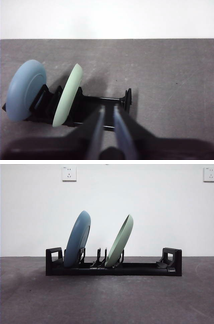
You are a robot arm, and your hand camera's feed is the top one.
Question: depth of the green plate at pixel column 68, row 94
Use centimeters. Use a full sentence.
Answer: Relative to the camera, the green plate at pixel column 68, row 94 sits at a depth of 36.6 cm.

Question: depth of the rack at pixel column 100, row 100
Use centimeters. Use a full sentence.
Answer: Relative to the camera, the rack at pixel column 100, row 100 sits at a depth of 53.5 cm.

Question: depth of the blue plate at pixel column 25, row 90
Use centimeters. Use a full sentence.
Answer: Relative to the camera, the blue plate at pixel column 25, row 90 sits at a depth of 41.5 cm.

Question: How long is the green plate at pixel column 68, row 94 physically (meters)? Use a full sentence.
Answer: The estimated length of the green plate at pixel column 68, row 94 is 0.174 m.

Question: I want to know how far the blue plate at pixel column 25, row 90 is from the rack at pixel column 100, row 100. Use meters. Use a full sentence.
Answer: In the real scene, the blue plate at pixel column 25, row 90 and the rack at pixel column 100, row 100 are separated by 0.236 m, point to point.

